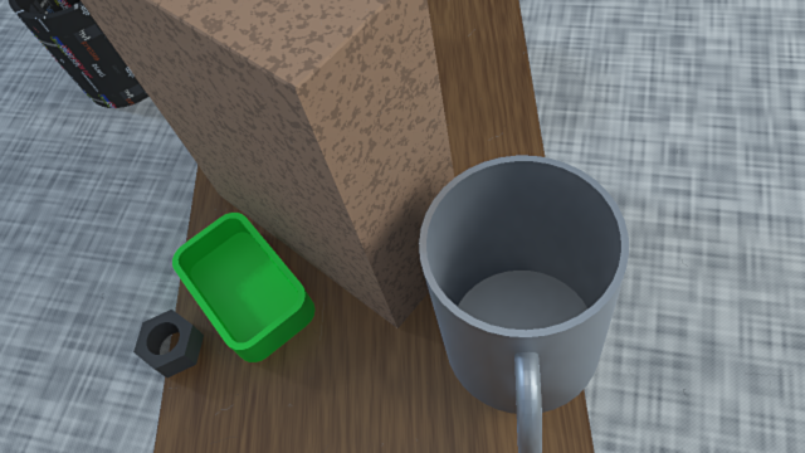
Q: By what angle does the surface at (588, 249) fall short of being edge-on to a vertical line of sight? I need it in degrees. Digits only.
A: 0
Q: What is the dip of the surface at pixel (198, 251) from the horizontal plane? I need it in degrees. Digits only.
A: 89
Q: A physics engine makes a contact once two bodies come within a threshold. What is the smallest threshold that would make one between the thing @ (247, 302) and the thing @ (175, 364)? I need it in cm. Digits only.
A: 1.0
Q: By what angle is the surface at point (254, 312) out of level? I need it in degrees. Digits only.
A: 0
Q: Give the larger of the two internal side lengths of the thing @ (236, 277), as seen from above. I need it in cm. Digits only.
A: 7.9
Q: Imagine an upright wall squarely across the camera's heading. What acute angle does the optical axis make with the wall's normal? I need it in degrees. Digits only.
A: 59
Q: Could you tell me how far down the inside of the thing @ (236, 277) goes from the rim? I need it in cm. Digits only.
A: 1.8
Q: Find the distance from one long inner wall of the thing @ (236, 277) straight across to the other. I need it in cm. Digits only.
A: 4.5
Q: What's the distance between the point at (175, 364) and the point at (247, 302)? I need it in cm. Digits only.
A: 5.4
